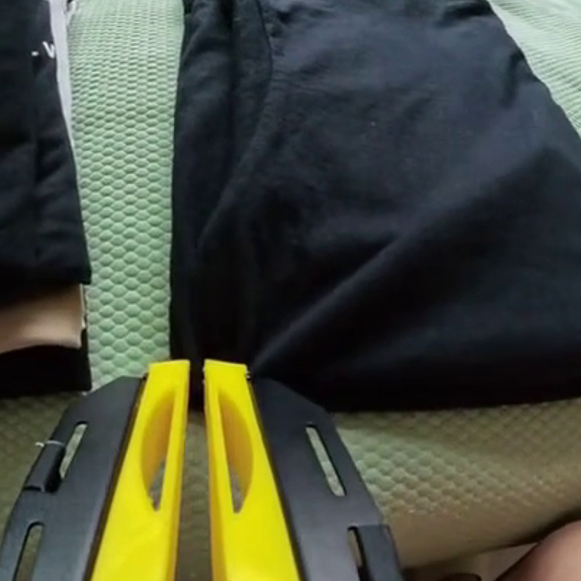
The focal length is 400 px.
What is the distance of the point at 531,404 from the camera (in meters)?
0.23

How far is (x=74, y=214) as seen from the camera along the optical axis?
0.619ft

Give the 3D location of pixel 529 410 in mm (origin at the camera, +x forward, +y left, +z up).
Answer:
(225, -152, -65)

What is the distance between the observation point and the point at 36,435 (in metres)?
0.18

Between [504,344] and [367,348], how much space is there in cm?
8.2

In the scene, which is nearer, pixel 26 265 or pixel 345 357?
pixel 26 265

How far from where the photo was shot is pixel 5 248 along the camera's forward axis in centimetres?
14.9

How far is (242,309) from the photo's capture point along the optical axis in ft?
0.71

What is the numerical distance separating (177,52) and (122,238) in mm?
204

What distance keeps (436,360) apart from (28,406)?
0.748 ft

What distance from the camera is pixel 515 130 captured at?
27.8 cm

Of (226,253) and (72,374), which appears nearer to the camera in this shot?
(72,374)

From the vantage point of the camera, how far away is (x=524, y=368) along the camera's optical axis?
0.715 feet

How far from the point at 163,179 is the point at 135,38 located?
19.2 centimetres

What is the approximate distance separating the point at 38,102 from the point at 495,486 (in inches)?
13.50

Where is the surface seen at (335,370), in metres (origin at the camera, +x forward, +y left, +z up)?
(0.211, -0.024, -0.041)

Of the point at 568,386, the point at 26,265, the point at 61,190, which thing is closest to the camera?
the point at 26,265

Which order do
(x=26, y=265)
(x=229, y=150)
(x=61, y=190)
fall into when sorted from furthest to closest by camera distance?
(x=229, y=150), (x=61, y=190), (x=26, y=265)

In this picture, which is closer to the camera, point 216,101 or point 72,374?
point 72,374

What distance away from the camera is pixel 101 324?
215mm

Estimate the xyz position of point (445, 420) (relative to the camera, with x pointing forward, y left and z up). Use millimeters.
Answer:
(217, -90, -69)

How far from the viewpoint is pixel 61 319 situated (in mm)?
176

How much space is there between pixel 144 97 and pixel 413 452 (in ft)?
1.02
